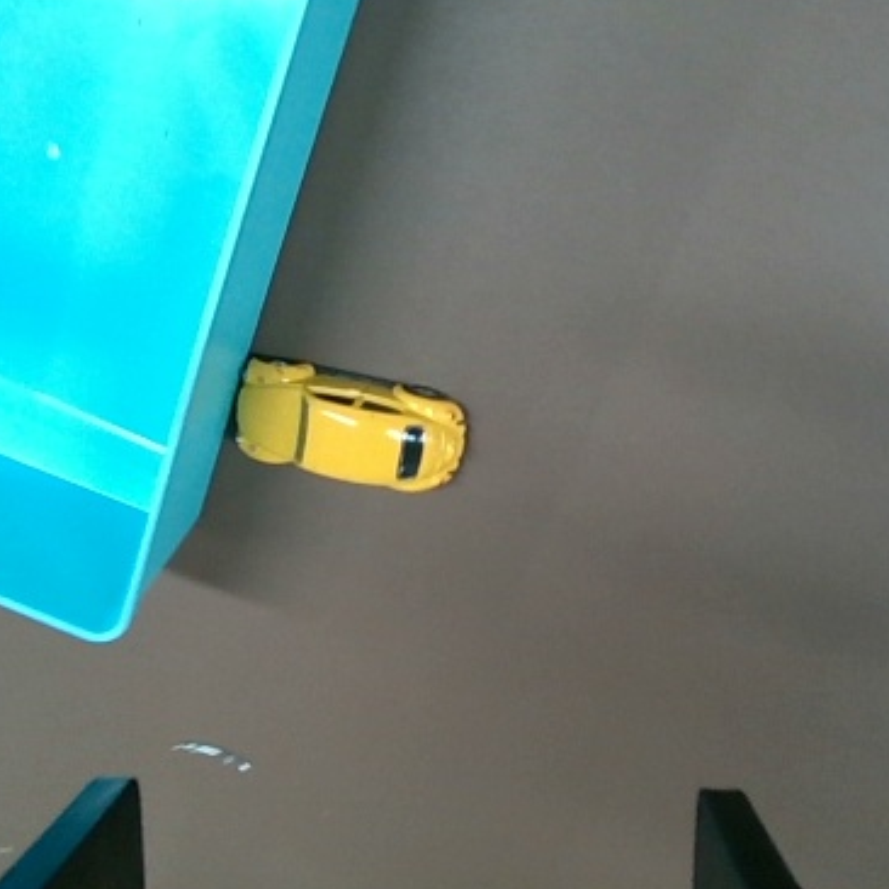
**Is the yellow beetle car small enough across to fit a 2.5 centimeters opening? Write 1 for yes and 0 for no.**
0

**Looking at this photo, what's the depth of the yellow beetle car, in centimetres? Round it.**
42

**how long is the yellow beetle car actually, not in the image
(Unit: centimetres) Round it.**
11

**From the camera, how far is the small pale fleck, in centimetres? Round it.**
52

